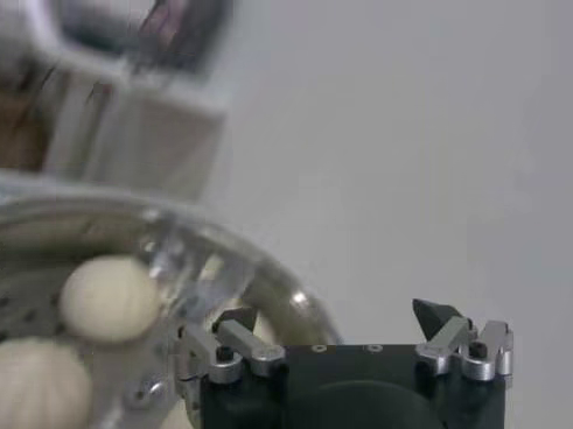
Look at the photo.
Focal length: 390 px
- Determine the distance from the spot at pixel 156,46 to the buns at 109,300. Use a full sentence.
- The direct distance between the spot at pixel 156,46 and the buns at 109,300 works out to 88.2 cm.
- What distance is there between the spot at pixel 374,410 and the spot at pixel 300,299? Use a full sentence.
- The segment joining the spot at pixel 374,410 and the spot at pixel 300,299 has a length of 24.7 cm.
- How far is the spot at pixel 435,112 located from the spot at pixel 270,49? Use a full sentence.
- The segment joining the spot at pixel 435,112 and the spot at pixel 270,49 has a length of 43.9 cm.
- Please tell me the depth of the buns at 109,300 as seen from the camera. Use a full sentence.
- The range from the camera to the buns at 109,300 is 31.6 cm.
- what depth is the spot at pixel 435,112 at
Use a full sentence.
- Looking through the camera, the spot at pixel 435,112 is about 52.5 cm away.
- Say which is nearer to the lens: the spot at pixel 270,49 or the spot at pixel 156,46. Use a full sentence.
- Of the two, the spot at pixel 270,49 and the spot at pixel 156,46, the one nearest the camera is the spot at pixel 270,49.
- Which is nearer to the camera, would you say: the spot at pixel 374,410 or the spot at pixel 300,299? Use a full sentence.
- Between the spot at pixel 300,299 and the spot at pixel 374,410, the nearer to the camera turns out to be the spot at pixel 374,410.
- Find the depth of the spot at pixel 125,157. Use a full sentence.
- Looking through the camera, the spot at pixel 125,157 is about 132.1 cm away.
